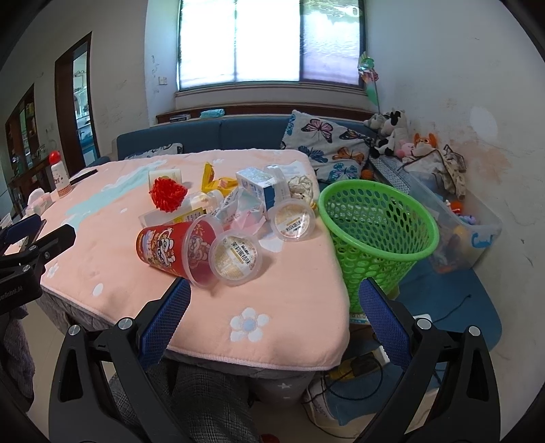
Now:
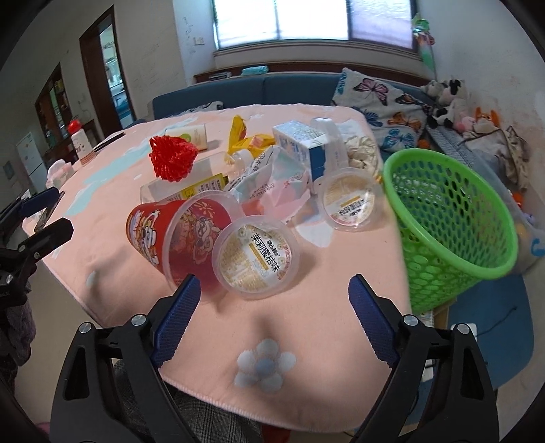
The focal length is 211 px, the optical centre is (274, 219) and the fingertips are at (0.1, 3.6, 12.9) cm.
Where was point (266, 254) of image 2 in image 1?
[241, 254]
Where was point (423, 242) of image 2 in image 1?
[350, 243]
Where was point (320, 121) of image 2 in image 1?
[270, 168]
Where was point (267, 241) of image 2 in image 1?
[241, 245]
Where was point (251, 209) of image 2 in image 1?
[227, 229]
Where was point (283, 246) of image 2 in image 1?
[251, 248]
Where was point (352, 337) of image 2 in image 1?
[304, 302]
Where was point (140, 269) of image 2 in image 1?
[144, 276]
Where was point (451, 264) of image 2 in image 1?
[374, 255]
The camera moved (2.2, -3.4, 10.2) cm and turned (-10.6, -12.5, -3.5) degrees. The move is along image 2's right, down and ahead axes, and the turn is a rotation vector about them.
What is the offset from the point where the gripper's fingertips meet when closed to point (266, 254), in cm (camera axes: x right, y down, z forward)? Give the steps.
Same point in image 1: (241, 254)
Lens distortion: small
Corrected for the turn = (241, 254) rotated by (10.6, 12.5, 3.5) degrees = (287, 214)
Disparity in y = 214 - 254 = -40 px
Pixels from centre = 214 - 219 = -5 px
Depth = (focal length * move down - pixels from centre * move ahead) / disparity = (211 * (-3.4) - (-5) * 10.2) / (-40) = (-717.4 - (-51)) / (-40) = -666.4 / (-40) = 16.7 cm
Right of the camera = (x - centre x) * depth / focal length = (266 - 274) * 16.7 / 211 = -0.6 cm
Down from the camera = (y - centre y) * depth / focal length = (254 - 219) * 16.7 / 211 = 2.8 cm
From the fingertips = (right, down, depth) - fingertips = (-0.6, 2.8, 16.7) - (0.1, 3.6, 12.9) = (-0.7, -0.8, 3.8) cm
Would the fingertips close on that exact spot? no
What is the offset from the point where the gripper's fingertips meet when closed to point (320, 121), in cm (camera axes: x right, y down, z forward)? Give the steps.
Same point in image 1: (270, 168)
Lens distortion: small
Corrected for the turn = (270, 168) rotated by (10.6, 12.5, 3.5) degrees = (323, 124)
Disparity in x = 323 - 320 = 3 px, too small to triangulate
Depth by eye: about 23.2 cm
Right of the camera: about 5.5 cm
Down from the camera: about -11.9 cm
From the fingertips = (right, down, depth) - fingertips = (5.5, -11.9, 23.2) - (0.1, 3.6, 12.9) = (5.4, -15.5, 10.3) cm
Would the fingertips close on that exact spot? no
